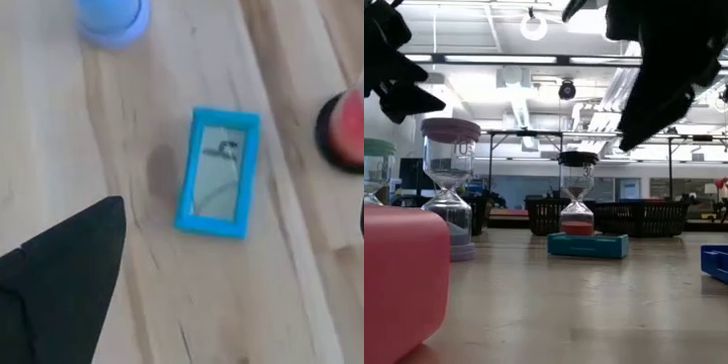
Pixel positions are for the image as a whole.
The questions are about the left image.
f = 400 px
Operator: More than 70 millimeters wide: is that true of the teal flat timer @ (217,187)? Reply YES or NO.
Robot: NO.
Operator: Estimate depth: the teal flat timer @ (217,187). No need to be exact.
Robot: 200 millimeters or so.
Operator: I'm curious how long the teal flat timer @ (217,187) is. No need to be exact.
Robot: I'd guess 63 millimeters.
